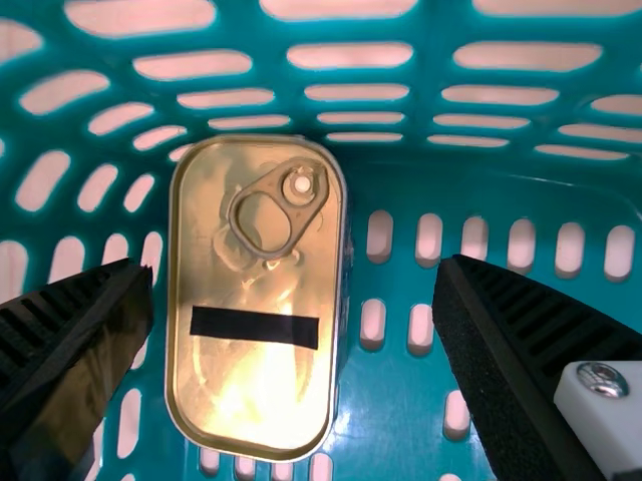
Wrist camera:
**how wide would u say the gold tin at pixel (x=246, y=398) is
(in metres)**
0.056

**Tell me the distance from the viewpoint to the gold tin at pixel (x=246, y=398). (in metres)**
0.125

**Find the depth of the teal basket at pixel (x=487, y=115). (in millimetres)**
105

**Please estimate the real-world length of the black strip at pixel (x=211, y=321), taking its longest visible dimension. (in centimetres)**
4.1

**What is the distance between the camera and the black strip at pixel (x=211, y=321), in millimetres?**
126

